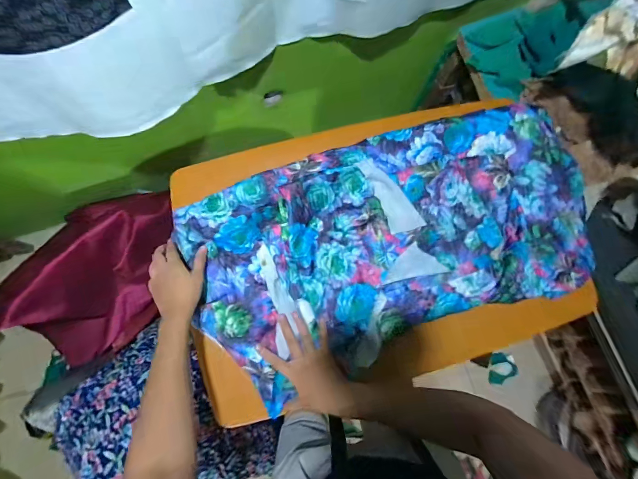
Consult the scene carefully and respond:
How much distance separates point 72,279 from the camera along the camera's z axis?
3.289 ft

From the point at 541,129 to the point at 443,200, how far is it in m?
0.240

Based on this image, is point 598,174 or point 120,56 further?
point 598,174

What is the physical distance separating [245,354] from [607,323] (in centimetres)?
79.6

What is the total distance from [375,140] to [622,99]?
0.610m

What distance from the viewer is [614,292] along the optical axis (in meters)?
0.702

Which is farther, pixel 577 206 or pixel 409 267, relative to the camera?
pixel 577 206

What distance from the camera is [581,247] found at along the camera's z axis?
605mm

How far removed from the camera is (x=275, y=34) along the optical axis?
0.718 m

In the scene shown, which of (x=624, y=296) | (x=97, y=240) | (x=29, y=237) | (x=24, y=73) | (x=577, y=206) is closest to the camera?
(x=24, y=73)

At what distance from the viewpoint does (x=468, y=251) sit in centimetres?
57.5

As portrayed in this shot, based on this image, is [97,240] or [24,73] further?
[97,240]

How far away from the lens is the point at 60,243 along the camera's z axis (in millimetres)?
1181

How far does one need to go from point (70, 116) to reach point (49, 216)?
776 millimetres

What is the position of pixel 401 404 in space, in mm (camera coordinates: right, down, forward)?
(201, 401, 766)

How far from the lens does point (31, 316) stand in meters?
0.963

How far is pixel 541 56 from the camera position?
774 mm

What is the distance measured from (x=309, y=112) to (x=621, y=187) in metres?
0.978

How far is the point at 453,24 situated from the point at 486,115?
496mm

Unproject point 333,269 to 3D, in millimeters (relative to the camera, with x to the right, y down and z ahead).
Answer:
(24, 50, 525)

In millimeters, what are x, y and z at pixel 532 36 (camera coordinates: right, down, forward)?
(537, -510, 793)

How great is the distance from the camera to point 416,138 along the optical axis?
2.006 ft

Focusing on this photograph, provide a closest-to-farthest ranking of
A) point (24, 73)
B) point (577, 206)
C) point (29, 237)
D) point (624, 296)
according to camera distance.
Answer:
point (24, 73) → point (577, 206) → point (624, 296) → point (29, 237)
